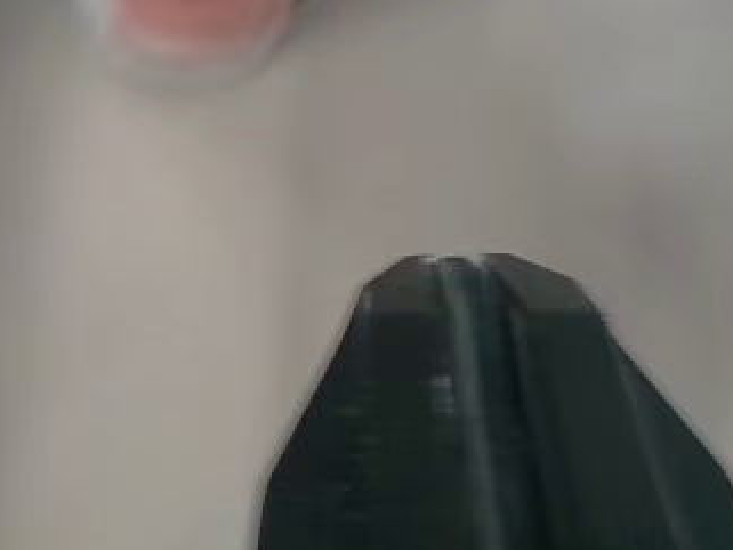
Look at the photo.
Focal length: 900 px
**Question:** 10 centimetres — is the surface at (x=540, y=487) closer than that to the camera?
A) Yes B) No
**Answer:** A) Yes

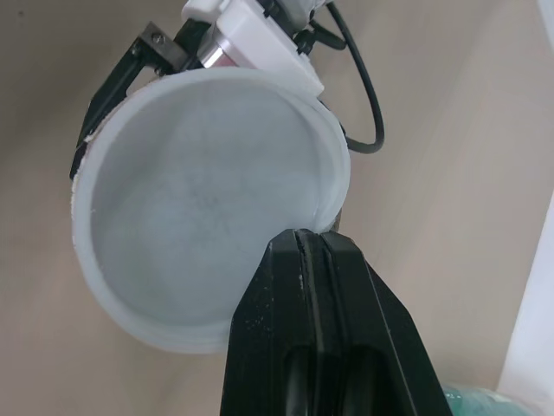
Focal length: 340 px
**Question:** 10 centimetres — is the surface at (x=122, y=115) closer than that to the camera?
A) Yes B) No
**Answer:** A) Yes

